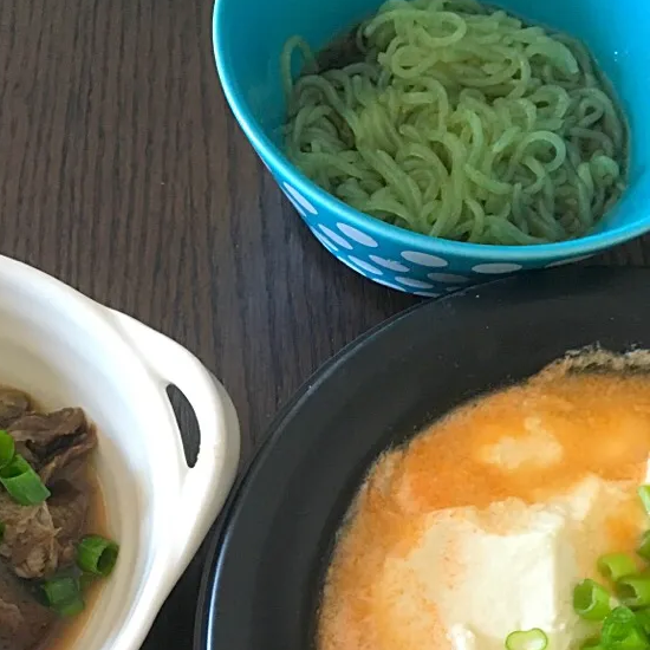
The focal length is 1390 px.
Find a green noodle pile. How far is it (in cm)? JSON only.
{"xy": [459, 124], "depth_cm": 43.2}
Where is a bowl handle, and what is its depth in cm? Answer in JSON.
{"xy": [209, 422], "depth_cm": 36.2}
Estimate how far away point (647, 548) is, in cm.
37.8
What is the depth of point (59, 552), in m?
0.400
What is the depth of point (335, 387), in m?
0.389
